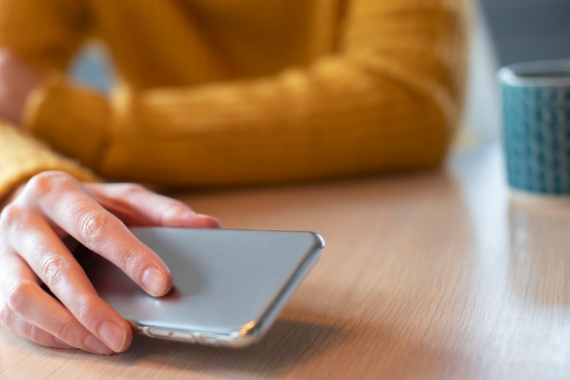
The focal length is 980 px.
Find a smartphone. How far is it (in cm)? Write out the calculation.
Pixel: (212, 283)
Opposite edges: (102, 298), (317, 258)
Size in pixels = sqrt((317 - 102)**2 + (298 - 258)**2) = 219 px
Physical size ~ 11.0 cm
Depth = focal length * physical size / size in pixels = 980 * 11.0 / 219 = 49.2 cm
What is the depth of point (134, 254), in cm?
51.7
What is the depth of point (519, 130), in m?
0.705
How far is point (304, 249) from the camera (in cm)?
49.1
